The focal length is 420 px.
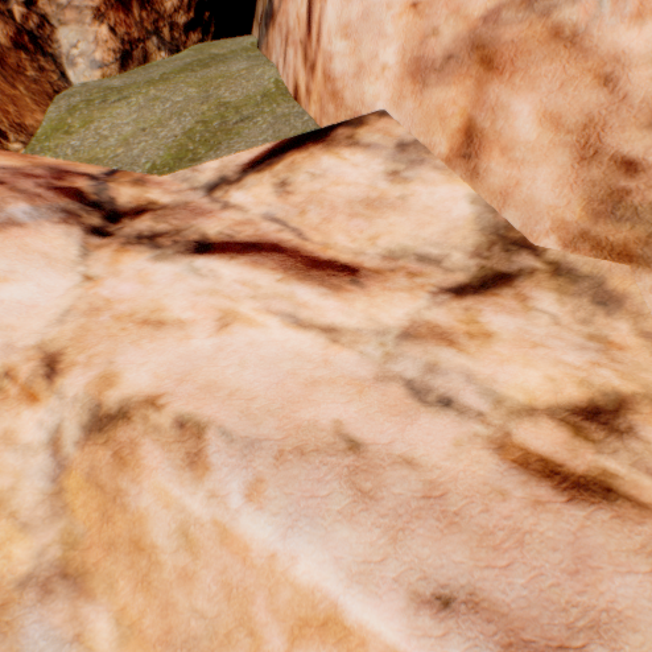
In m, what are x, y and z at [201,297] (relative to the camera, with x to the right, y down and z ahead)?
(-1.01, -0.25, 3.53)

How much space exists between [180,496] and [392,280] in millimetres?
2199

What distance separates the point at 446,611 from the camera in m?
1.99

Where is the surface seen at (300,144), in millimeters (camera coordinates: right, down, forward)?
(-297, -2181, 4940)

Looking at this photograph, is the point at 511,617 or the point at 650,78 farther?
the point at 650,78

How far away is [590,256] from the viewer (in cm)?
315

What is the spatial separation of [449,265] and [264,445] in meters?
2.21

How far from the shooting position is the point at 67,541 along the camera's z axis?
266cm

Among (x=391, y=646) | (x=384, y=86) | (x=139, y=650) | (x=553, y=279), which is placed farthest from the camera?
(x=384, y=86)

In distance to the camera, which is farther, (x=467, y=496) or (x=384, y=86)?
(x=384, y=86)

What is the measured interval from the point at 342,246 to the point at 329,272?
415 millimetres

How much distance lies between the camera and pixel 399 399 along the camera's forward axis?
102 inches

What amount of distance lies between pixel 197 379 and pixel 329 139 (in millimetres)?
3386

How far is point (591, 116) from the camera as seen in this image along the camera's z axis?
117 inches

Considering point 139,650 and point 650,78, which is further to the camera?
point 650,78

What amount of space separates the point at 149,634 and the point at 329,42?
6677mm

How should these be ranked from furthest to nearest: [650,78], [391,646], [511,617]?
[650,78], [391,646], [511,617]

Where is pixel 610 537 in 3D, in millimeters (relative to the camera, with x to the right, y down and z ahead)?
(1254, 924, 1834)

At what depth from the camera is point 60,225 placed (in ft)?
13.5

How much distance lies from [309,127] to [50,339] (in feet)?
15.8

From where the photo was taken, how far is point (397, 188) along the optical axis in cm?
424

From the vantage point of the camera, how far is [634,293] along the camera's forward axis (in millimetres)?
2909

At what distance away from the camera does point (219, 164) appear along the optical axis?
16.5 feet
